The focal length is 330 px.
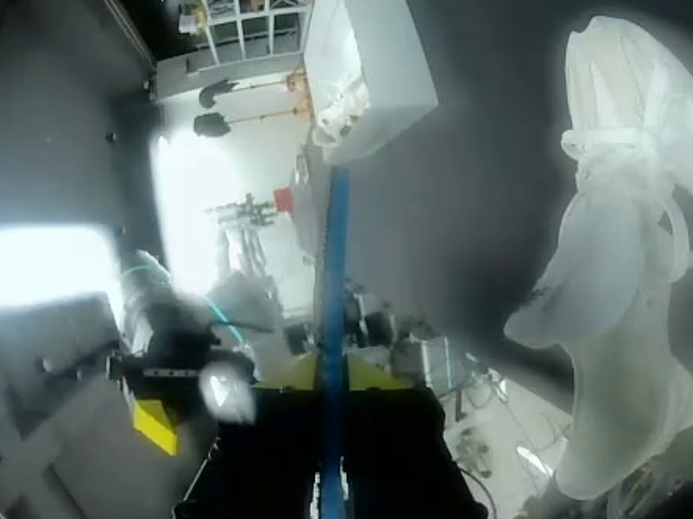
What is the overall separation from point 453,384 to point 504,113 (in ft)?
6.575

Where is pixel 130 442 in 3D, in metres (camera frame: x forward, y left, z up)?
(2.633, 2.300, -2.062)

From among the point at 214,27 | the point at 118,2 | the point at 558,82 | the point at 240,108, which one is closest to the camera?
the point at 558,82

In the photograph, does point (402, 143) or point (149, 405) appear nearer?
point (149, 405)

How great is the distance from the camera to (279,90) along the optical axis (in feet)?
14.739

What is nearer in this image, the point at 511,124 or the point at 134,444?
the point at 511,124

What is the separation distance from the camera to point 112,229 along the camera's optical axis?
328.7 centimetres

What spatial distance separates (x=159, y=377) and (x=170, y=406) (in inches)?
1.72

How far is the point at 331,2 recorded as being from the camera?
0.402m

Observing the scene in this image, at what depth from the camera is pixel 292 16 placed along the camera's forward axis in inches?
146.24

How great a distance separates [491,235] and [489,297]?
0.082 m

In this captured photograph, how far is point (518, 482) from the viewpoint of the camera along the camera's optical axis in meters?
1.517

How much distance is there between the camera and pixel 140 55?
3542 mm

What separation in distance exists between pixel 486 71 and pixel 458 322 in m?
0.361

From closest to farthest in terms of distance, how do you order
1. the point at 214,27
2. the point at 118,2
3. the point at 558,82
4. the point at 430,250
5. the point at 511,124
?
the point at 558,82
the point at 511,124
the point at 430,250
the point at 118,2
the point at 214,27

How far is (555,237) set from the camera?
26.3 centimetres

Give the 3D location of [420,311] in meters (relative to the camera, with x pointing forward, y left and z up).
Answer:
(0.640, -0.147, -0.103)

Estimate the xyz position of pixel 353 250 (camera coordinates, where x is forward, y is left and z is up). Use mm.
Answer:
(1120, -23, 32)

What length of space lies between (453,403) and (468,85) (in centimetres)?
234.9

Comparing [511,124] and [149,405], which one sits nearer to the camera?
[149,405]

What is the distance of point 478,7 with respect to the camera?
0.250 m

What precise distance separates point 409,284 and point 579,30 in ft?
1.830

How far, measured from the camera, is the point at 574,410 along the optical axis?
6.66 inches
